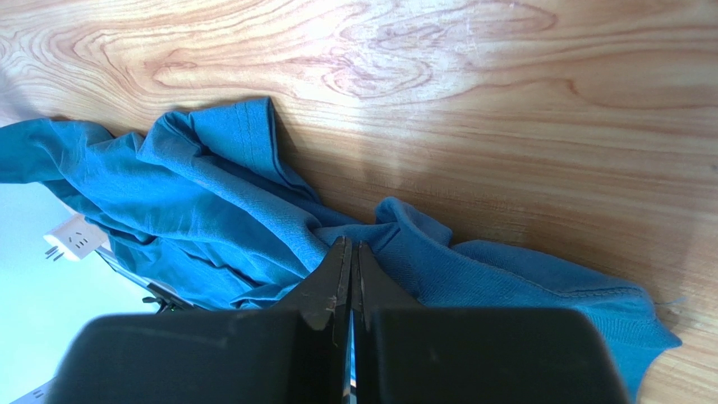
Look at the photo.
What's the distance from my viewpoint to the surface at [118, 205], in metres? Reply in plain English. Relative to the camera, the surface at [118, 205] sits at a depth of 0.294 m.
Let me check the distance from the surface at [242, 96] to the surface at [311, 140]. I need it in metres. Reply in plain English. distance from the surface at [242, 96] to the surface at [311, 140] is roughly 0.042 m
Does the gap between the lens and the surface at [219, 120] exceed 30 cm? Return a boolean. false
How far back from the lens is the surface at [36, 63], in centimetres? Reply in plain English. In this image, the depth of the surface at [36, 63] is roughly 28.9 cm.
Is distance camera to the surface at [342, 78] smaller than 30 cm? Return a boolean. true
